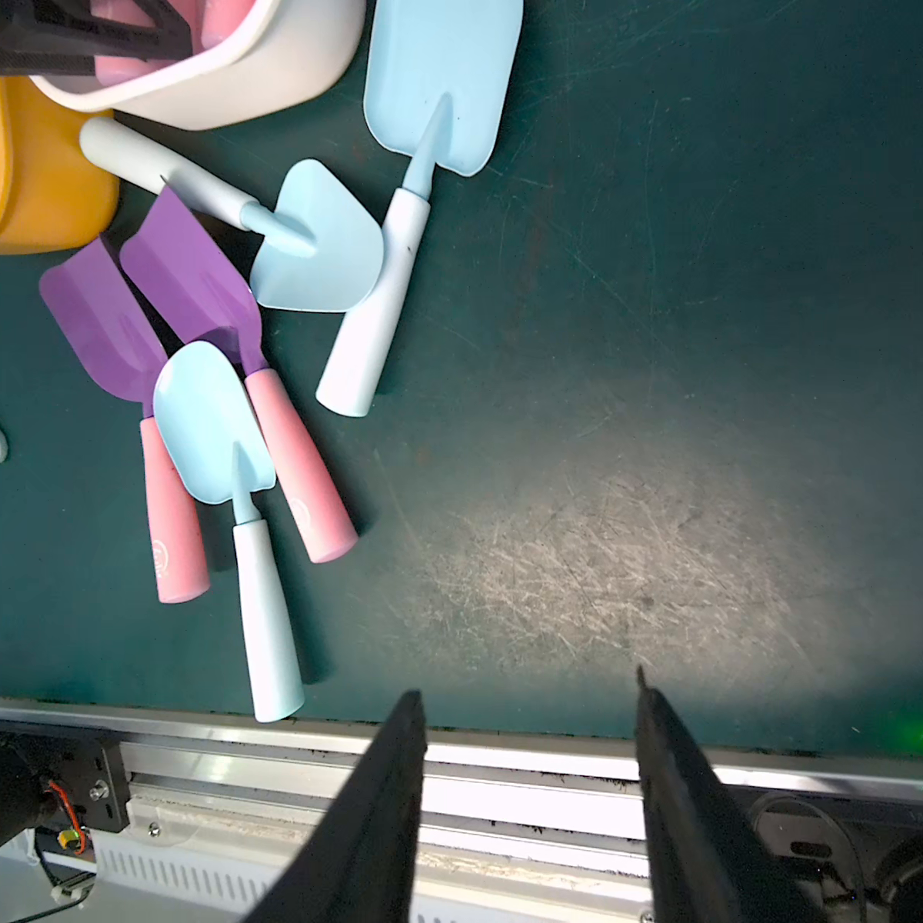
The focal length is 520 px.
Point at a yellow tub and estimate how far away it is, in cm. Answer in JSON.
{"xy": [50, 203], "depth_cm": 27.8}
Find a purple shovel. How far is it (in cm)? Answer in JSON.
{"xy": [85, 290], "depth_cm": 30.6}
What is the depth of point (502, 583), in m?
0.263
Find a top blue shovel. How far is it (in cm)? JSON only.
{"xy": [444, 46], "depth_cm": 22.7}
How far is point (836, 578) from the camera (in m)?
0.214
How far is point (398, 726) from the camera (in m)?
0.083
